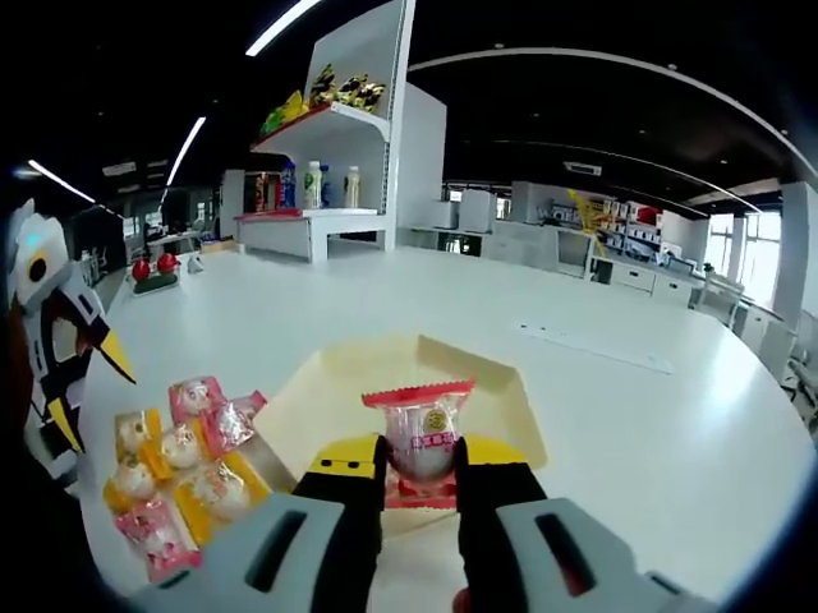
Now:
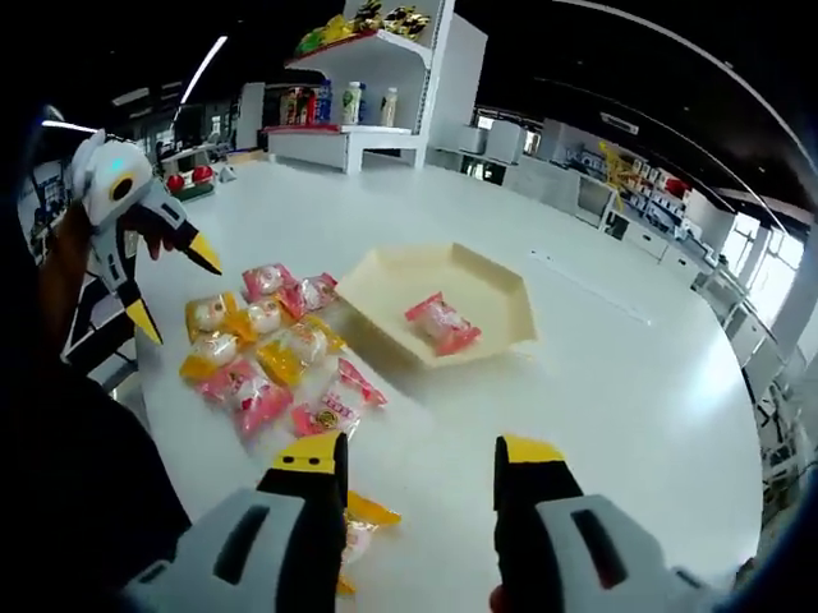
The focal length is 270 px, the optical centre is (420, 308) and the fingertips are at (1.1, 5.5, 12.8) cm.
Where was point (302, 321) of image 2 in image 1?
[217, 461]
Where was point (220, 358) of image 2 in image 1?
[135, 492]
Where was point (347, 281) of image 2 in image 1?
[275, 405]
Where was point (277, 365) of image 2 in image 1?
[190, 517]
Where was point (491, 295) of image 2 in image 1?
[476, 399]
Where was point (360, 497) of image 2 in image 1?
out of view
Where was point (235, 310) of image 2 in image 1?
[159, 433]
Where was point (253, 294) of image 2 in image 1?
[177, 415]
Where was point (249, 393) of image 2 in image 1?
[155, 548]
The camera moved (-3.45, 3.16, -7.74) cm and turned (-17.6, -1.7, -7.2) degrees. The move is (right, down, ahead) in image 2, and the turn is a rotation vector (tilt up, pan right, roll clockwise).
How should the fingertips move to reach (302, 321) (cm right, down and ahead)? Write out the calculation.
In image 1: (217, 461)
Lens distortion: too large to triangulate
Estimated depth ≈ 22.3 cm
Right of the camera ≈ -10.5 cm
Down from the camera ≈ 1.2 cm
From the fingertips = (right, down, depth) - fingertips = (-10.5, 1.2, 22.3) - (1.1, 5.5, 12.8) = (-11.6, -4.3, 9.5) cm
Between the fingers? no
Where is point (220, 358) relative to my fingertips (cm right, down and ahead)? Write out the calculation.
In image 1: (135, 492)
Lens distortion: too large to triangulate
Estimated depth ≈ 17.4 cm
Right of the camera ≈ -16.5 cm
Down from the camera ≈ 4.1 cm
From the fingertips = (right, down, depth) - fingertips = (-16.5, 4.1, 17.4) - (1.1, 5.5, 12.8) = (-17.6, -1.4, 4.6) cm
Between the fingers? no
